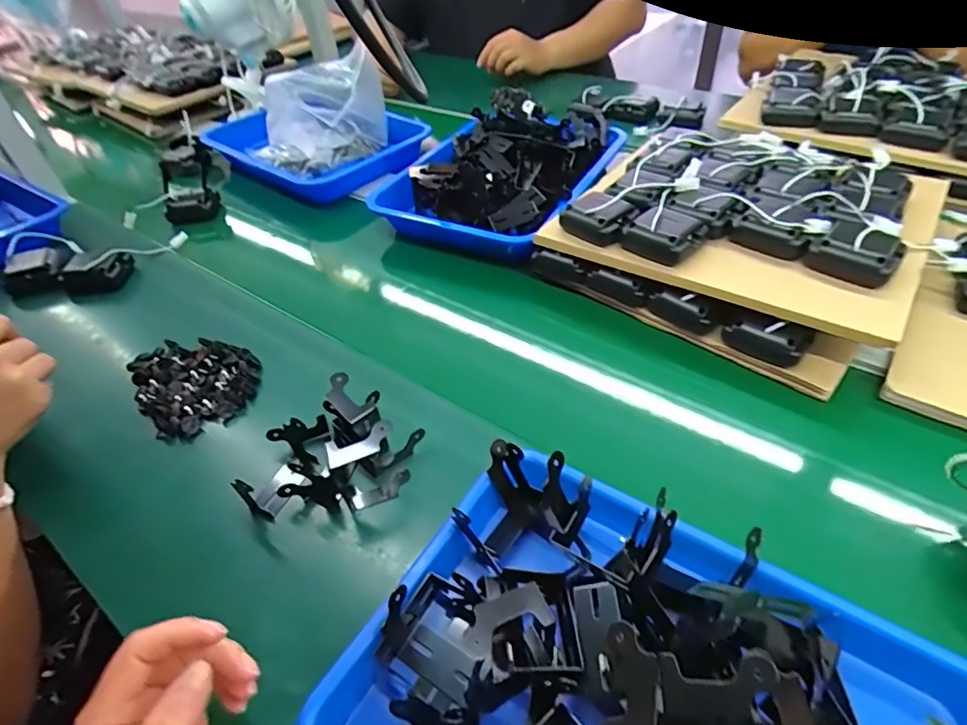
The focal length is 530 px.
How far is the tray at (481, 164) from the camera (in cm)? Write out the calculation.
Opposite edges: (366, 203), (625, 134)
Physical size ≈ 37.8 cm
Size in the image = √((625 − 366)² + (203 − 134)²) = 268 px
Distance from the camera = focal length × physical size ÷ size in the image = 530 × 37.8 ÷ 268 = 74.8 cm
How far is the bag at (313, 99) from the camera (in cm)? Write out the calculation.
Opposite edges: (360, 41), (255, 155)
Physical size ≈ 23.8 cm
Size in the image = √((360 − 255)² + (155 − 41)²) = 155 px
Distance from the camera = focal length × physical size ÷ size in the image = 530 × 23.8 ÷ 155 = 81.4 cm
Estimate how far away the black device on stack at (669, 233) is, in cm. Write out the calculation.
Opposite edges: (631, 223), (697, 248)
Physical size ≈ 7.3 cm
Size in the image = √((697 − 631)² + (248 − 223)²) = 71 px
Distance from the camera = focal length × physical size ÷ size in the image = 530 × 7.3 ÷ 71 = 54.5 cm
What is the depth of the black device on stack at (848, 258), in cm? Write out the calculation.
Opposite edges: (813, 240), (895, 271)
Physical size ≈ 8.2 cm
Size in the image = √((895 − 813)² + (271 − 240)²) = 88 px
Distance from the camera = focal length × physical size ÷ size in the image = 530 × 8.2 ÷ 88 = 49.4 cm
